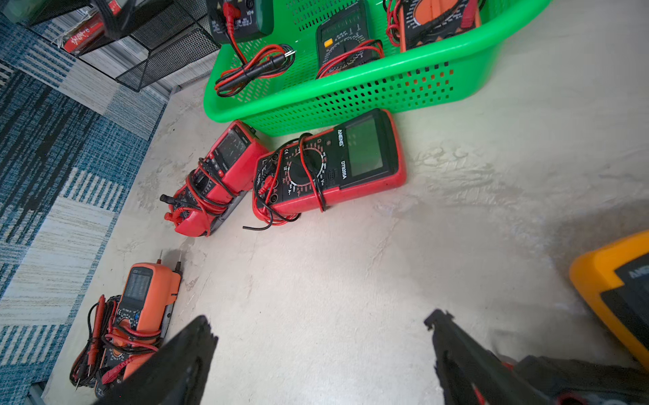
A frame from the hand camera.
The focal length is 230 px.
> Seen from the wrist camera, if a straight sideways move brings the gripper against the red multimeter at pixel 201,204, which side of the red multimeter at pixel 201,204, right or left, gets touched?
right
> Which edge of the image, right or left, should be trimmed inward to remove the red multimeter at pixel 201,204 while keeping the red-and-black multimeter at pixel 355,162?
left
